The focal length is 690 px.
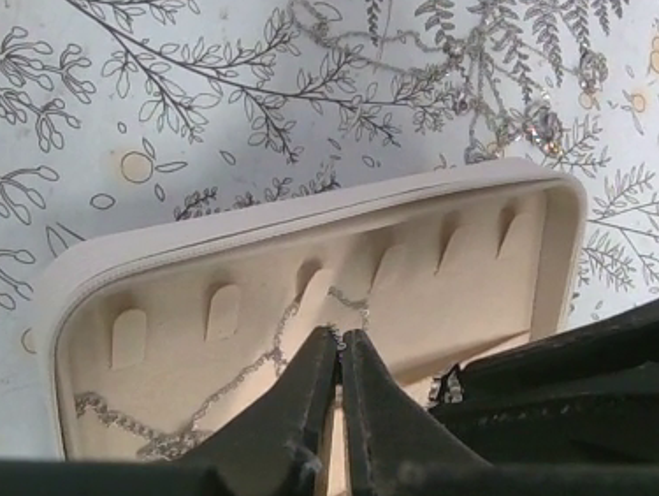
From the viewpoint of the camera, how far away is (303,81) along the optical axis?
22.1 centimetres

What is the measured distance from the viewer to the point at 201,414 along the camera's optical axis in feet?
0.581

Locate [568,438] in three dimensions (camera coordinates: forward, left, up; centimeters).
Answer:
(12.8, -4.5, -3.6)

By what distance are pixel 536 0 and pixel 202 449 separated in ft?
0.793

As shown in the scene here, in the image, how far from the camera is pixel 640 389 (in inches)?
4.47

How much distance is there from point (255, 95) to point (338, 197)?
6.0 centimetres

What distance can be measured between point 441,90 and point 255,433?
0.606 feet

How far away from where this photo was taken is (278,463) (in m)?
0.078

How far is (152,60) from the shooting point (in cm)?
19.8

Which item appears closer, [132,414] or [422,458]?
[422,458]

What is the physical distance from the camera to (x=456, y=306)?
0.210 m

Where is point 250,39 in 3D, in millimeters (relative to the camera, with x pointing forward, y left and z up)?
(213, 24, 64)

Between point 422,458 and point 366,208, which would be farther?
point 366,208

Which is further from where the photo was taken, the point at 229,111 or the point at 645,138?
the point at 645,138

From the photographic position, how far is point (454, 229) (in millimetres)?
195

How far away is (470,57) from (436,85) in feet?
0.065

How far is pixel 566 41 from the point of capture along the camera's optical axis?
0.277 metres

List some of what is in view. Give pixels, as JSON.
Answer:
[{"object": "tangled silver chain", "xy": [478, 37]}, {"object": "fine necklace chain", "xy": [134, 426]}]
